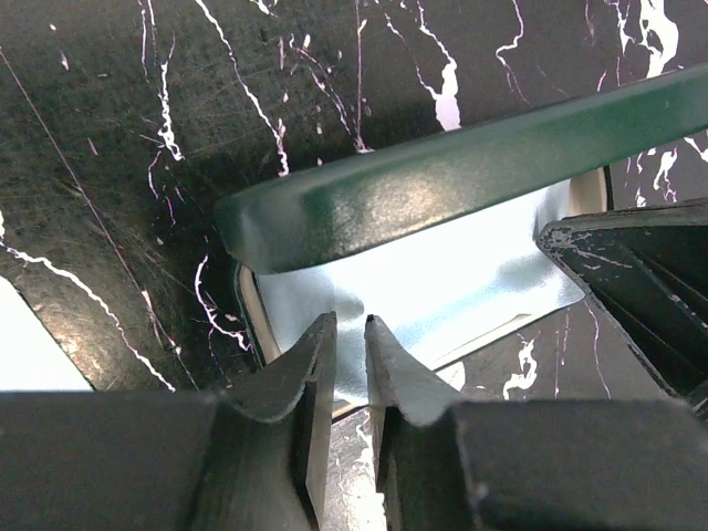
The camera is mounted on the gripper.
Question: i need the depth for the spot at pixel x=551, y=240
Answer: roughly 0.172 metres

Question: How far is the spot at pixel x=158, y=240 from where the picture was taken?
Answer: roughly 0.131 metres

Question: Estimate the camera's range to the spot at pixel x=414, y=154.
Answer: roughly 0.069 metres

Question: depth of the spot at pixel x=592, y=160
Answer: roughly 0.082 metres

